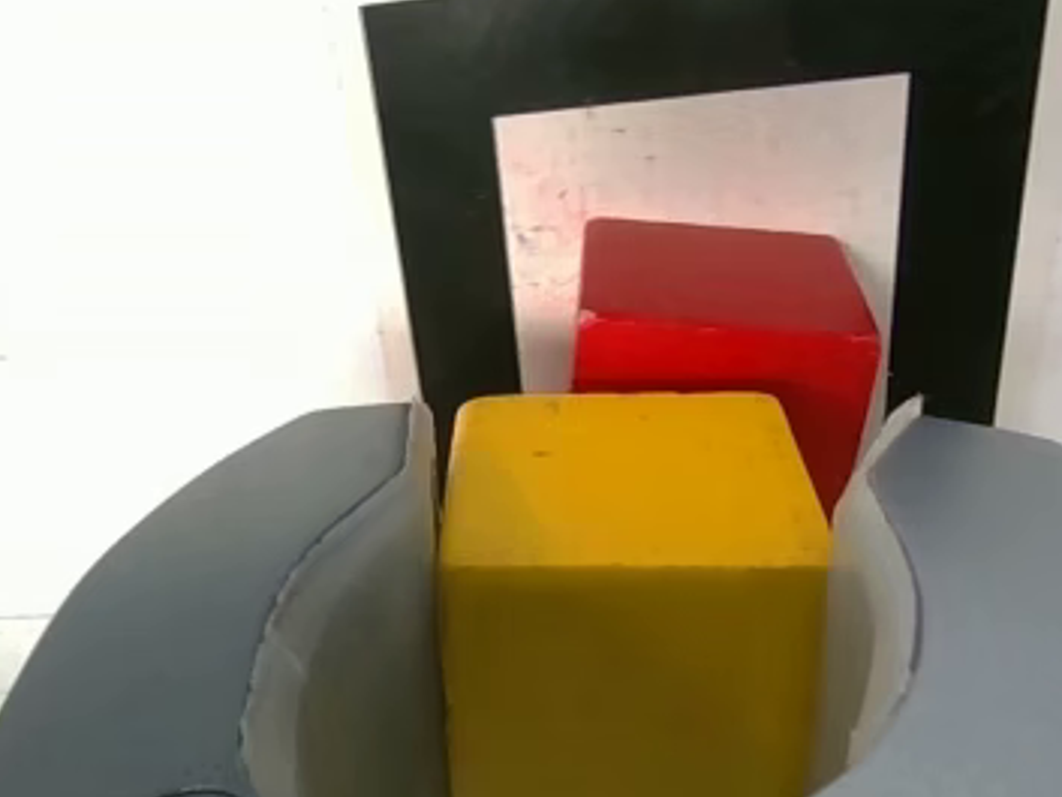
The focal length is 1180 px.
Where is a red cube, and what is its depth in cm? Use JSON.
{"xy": [726, 341], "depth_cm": 15.1}
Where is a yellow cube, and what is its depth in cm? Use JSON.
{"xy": [630, 615], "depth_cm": 11.3}
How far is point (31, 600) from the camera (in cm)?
24.6
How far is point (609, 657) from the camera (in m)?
0.115
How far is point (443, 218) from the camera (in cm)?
19.1
